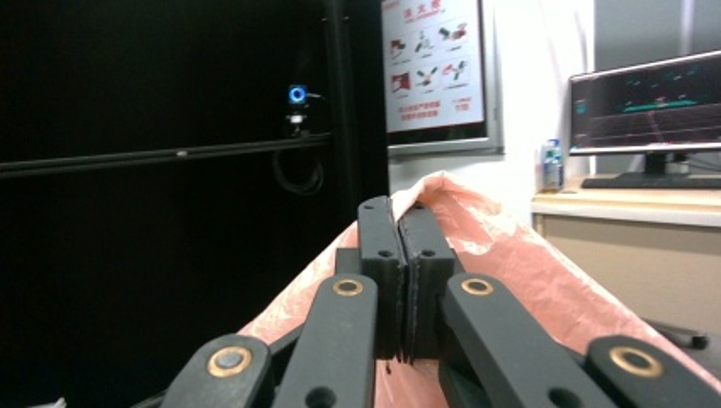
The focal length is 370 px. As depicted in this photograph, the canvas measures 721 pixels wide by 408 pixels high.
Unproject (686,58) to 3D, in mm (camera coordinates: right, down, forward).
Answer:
(1180, -524, 1327)

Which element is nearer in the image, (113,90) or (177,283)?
(113,90)

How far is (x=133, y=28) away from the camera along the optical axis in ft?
3.83

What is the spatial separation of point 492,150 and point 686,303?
799mm

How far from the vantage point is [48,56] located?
103.2 cm

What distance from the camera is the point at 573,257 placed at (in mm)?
1387

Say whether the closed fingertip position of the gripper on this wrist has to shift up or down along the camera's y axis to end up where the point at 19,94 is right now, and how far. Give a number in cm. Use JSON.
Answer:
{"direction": "up", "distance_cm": 30.2}

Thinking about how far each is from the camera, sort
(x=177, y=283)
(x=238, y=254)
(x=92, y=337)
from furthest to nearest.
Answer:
(x=238, y=254), (x=177, y=283), (x=92, y=337)

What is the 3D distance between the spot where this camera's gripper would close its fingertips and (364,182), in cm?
154.8

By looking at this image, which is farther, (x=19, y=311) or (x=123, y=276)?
(x=123, y=276)

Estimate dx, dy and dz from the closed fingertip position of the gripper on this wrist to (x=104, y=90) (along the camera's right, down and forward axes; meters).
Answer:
(-0.788, -0.351, 1.009)

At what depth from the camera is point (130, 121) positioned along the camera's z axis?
46.11 inches

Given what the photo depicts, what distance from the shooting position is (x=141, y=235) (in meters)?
1.25

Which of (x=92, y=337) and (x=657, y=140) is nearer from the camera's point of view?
(x=92, y=337)

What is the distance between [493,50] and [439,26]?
26.2 centimetres

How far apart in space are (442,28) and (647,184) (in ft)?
3.23

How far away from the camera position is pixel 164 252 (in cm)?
130.8

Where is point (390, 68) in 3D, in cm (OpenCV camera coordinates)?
(14.3, -62.4, 171.1)

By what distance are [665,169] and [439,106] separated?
0.96 m

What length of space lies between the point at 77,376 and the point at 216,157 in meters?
0.84

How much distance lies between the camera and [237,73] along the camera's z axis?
1405 mm

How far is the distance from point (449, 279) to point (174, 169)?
138.7 centimetres

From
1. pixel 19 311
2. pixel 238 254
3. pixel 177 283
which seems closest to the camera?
pixel 19 311

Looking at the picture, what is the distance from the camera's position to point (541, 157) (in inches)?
56.60

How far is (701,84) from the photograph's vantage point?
51.64 inches

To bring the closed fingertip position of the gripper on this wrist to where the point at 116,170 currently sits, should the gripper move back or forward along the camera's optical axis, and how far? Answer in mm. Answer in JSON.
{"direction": "forward", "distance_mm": 1056}

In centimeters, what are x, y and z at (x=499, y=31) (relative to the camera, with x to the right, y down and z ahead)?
(51.6, -63.6, 135.8)
